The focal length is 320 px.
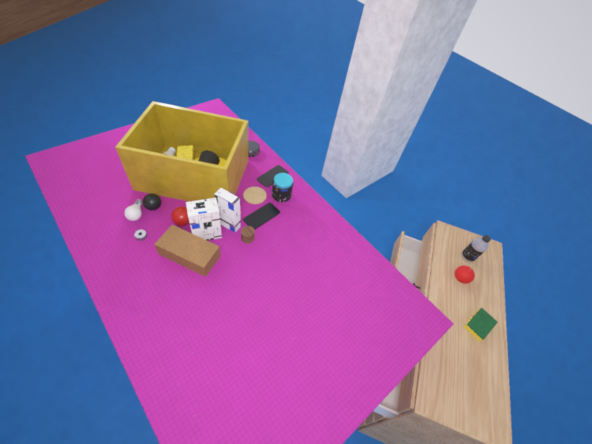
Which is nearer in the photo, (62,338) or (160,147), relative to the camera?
(160,147)

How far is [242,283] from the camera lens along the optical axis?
3.602 ft

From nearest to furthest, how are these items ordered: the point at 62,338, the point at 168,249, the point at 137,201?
the point at 168,249 < the point at 137,201 < the point at 62,338

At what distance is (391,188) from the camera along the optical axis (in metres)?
2.65

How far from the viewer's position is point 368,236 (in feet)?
7.59

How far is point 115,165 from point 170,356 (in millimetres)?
866

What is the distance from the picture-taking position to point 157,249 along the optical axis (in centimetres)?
109.5

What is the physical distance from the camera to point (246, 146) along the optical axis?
135.8cm

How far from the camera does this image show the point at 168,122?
53.36 inches

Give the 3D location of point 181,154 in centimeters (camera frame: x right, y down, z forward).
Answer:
(-49.1, -29.1, 136.5)

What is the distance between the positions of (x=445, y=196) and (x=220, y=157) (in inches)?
78.99

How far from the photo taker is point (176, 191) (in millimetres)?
1251

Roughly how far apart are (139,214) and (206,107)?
776 millimetres

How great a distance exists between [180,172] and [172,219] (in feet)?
0.57

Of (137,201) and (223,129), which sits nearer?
(137,201)

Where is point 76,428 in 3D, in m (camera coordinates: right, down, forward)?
(-0.994, 0.937, 1.440)

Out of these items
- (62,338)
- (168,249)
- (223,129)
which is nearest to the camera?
(168,249)

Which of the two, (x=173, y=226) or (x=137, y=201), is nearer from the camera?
(x=173, y=226)

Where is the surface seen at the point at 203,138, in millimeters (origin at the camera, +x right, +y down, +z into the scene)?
(-403, -367, 1390)

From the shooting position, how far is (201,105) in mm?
1692

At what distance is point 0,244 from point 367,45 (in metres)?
2.47

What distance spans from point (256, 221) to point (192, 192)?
0.28m

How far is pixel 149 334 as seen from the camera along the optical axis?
962mm
